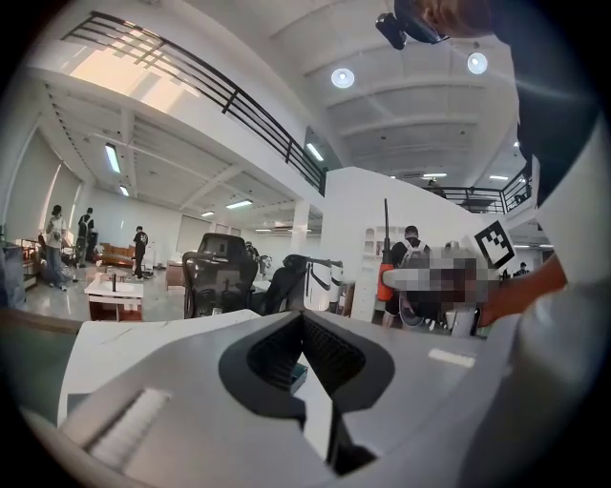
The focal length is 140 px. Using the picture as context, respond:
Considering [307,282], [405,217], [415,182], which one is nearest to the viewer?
[307,282]

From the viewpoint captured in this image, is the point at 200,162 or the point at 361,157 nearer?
the point at 200,162

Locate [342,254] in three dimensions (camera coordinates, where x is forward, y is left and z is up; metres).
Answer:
(3.292, -0.951, -0.347)

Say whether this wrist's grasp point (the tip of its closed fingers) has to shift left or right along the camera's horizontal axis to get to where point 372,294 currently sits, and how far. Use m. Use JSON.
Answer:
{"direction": "right", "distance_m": 1.287}

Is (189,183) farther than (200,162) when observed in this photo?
Yes

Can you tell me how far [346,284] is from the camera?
2633mm

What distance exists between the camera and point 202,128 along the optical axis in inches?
51.07

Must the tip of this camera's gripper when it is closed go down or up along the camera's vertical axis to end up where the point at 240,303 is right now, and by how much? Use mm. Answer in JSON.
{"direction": "down", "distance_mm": 431}

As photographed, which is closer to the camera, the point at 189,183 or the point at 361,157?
the point at 189,183

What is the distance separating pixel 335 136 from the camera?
4632mm

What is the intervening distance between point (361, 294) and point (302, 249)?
150.5 centimetres

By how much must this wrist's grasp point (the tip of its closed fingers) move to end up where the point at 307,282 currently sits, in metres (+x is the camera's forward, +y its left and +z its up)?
(2.171, -0.094, -0.637)

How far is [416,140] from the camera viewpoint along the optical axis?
392.3cm

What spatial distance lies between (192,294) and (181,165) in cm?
297.7

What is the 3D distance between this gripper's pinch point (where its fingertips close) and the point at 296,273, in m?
1.38

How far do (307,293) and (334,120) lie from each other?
5740mm

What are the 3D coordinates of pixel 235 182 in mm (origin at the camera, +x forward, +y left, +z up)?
(3143, 1581, 1383)

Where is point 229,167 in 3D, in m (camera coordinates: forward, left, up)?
(2.456, 1.392, 1.417)

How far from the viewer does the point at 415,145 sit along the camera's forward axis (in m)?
4.14

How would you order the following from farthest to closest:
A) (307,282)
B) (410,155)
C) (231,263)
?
(410,155)
(307,282)
(231,263)

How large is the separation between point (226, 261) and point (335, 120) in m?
5.92

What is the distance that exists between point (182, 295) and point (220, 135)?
3.51 metres

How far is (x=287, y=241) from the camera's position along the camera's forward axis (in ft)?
19.57

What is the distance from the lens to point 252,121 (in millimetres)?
2105

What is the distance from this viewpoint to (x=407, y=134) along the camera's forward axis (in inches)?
152.30

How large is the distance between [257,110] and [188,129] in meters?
1.60

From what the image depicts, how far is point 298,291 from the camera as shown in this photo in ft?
7.58
